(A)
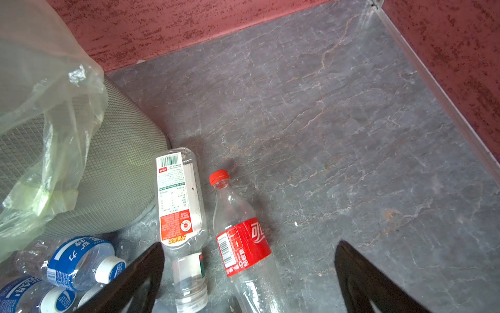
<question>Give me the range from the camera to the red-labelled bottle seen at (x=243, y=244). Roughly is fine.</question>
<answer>About 21 centimeters</answer>
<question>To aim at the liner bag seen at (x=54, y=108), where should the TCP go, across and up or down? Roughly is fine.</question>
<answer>15 centimeters left, 5 centimeters up</answer>
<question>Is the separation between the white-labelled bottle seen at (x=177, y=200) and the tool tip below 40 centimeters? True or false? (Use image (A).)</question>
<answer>True</answer>
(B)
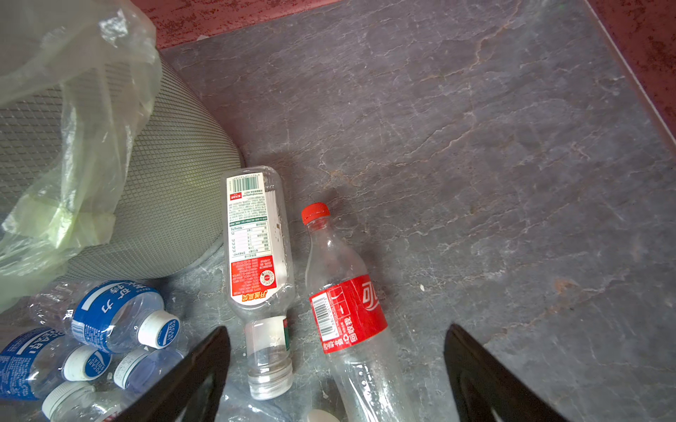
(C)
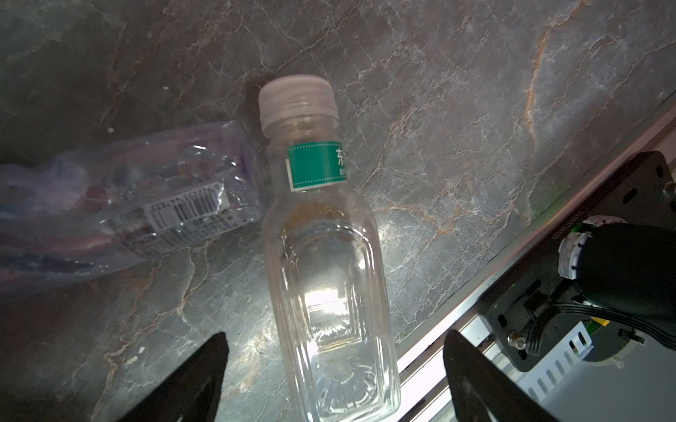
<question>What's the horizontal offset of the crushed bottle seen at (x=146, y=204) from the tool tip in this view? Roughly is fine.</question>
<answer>7 centimeters left</answer>
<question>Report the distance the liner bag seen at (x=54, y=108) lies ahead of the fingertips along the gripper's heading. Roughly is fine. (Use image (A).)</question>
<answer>About 8 centimeters</answer>
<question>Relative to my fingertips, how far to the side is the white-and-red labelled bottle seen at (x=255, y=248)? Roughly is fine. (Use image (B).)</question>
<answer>7 centimeters left</answer>
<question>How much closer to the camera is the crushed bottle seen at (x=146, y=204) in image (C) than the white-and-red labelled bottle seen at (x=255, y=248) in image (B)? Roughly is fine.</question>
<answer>13 centimeters</answer>
